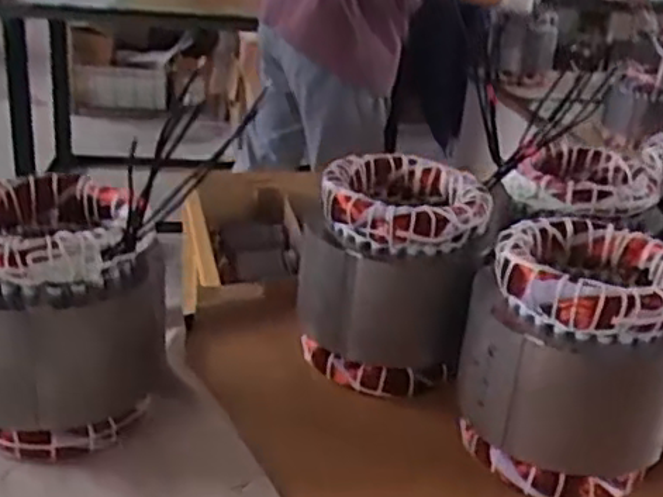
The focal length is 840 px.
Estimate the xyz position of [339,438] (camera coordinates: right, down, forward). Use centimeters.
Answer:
(0.6, 14.0, 61.9)

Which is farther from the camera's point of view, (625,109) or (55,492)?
(625,109)

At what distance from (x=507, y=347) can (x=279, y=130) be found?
1.92 m

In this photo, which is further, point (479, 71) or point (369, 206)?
point (479, 71)

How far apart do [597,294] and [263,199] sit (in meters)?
1.76

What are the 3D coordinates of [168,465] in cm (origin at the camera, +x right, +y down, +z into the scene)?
(-11.2, 14.9, 57.7)

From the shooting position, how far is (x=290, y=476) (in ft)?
1.88

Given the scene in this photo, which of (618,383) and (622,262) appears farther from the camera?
(622,262)

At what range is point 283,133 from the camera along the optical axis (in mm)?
2375

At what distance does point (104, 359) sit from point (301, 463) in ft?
0.51

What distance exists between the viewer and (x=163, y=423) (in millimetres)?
615

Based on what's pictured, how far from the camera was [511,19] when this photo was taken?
2.38 meters

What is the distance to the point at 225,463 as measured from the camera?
1.906ft

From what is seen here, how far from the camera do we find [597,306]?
517 mm

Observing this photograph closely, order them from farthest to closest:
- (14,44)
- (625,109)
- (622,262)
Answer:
(14,44), (625,109), (622,262)

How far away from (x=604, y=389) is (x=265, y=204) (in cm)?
176.1

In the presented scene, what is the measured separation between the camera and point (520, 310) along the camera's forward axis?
0.56 metres

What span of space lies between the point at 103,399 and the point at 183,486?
7.9 centimetres

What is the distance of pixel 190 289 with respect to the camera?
2.35 meters

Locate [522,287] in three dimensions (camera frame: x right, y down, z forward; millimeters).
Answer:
(127, 26, 556)

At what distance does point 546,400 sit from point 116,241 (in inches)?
11.56

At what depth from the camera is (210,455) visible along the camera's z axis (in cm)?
58.9

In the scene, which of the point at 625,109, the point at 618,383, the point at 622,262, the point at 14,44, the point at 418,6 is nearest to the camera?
the point at 618,383
